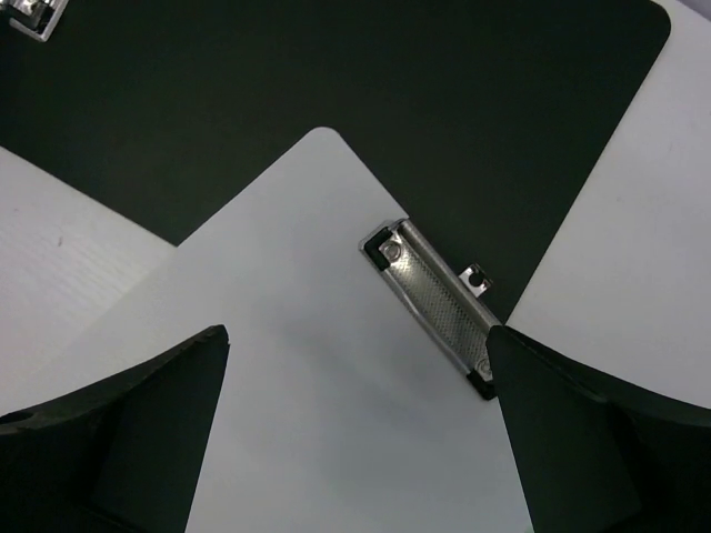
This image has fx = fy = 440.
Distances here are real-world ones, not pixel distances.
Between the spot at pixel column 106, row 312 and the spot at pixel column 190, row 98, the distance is 0.12 metres.
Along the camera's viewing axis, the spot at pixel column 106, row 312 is 0.23 metres out.
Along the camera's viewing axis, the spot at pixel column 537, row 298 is 0.21 metres out.
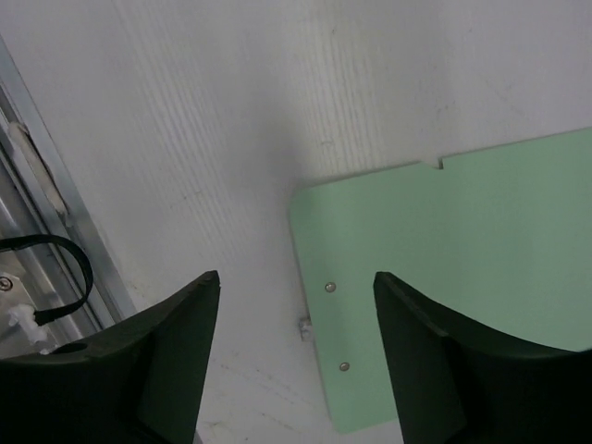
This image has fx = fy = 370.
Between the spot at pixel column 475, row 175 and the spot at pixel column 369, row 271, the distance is 0.10 metres.
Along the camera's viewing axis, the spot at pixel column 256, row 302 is 0.27 metres out.
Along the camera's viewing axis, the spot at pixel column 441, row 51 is 0.22 metres out.
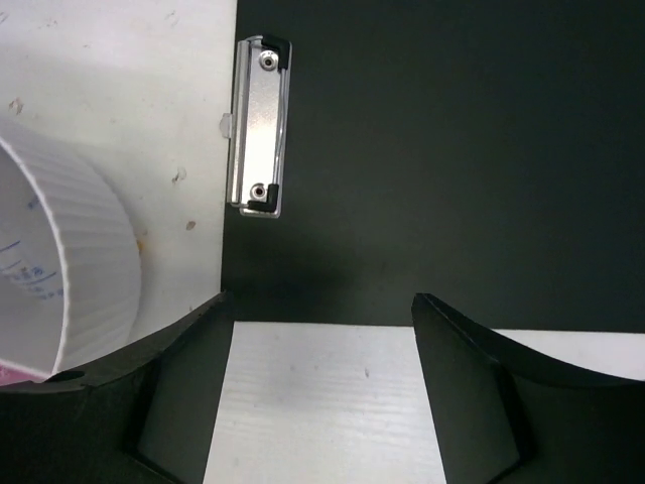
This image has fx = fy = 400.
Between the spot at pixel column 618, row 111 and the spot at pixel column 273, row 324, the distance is 0.25 metres.
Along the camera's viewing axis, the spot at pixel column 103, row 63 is 0.21 metres out.
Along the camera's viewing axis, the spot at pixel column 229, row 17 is 0.22 metres out.
